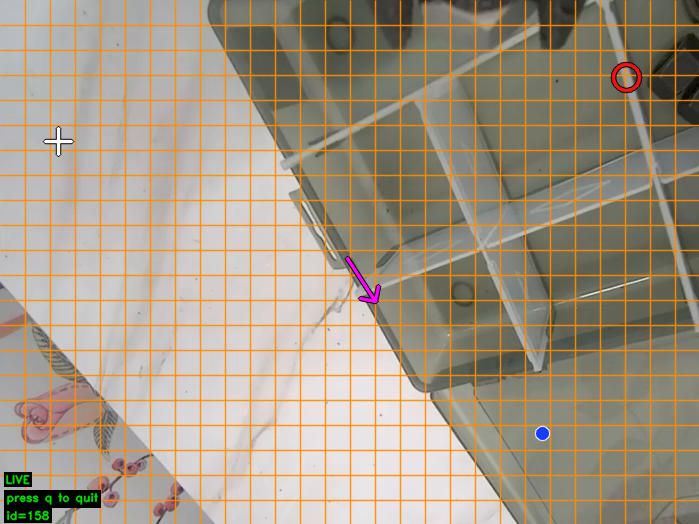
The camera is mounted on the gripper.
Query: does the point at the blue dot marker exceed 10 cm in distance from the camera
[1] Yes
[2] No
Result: [1]
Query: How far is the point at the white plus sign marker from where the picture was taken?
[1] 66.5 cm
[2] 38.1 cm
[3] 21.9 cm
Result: [2]
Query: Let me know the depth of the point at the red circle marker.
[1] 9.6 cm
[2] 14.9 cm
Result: [2]
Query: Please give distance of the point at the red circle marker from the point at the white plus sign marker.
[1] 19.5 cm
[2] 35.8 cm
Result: [2]
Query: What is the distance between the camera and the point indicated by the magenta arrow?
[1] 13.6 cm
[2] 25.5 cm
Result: [2]
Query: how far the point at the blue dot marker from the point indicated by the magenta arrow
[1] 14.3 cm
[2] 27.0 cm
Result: [1]
